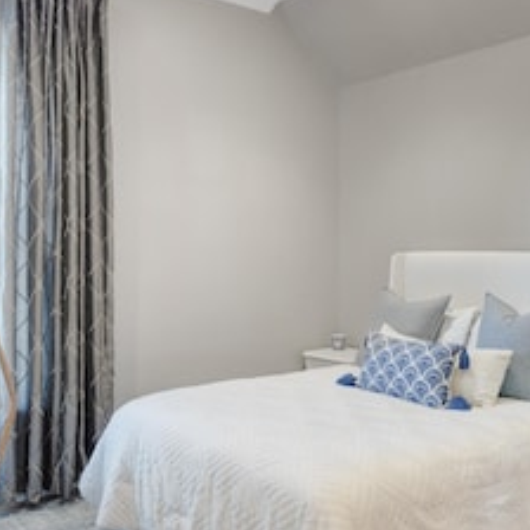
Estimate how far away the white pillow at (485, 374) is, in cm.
288.9
